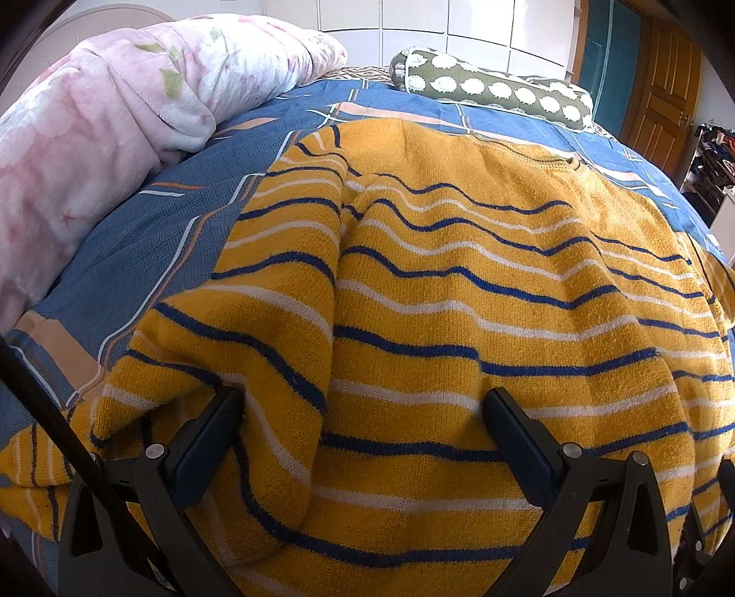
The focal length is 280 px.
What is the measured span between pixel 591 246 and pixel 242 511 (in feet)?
0.717

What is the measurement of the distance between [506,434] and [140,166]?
1.210ft

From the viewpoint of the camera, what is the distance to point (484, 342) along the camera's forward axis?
0.374 feet

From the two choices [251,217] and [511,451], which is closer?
[511,451]

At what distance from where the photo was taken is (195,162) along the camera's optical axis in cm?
23.3

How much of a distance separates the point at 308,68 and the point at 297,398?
0.684 meters

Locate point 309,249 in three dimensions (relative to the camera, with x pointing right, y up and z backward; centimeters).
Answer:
(-2.2, 2.3, -10.9)

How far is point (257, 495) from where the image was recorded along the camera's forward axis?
71 millimetres

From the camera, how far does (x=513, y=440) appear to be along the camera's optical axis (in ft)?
0.252

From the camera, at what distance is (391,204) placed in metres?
0.153

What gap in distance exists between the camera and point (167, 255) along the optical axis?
154 mm

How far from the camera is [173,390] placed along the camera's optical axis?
0.087 metres

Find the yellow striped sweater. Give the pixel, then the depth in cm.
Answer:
[459,331], 11.0 cm

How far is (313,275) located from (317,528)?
0.301 feet

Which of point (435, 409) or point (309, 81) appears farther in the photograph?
point (309, 81)

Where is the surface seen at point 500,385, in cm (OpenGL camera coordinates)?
(5.6, -3.2, -10.5)

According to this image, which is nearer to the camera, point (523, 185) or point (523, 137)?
point (523, 185)

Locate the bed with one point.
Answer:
(137, 256)

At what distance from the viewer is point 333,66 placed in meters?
0.698

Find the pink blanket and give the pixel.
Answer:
[92, 123]
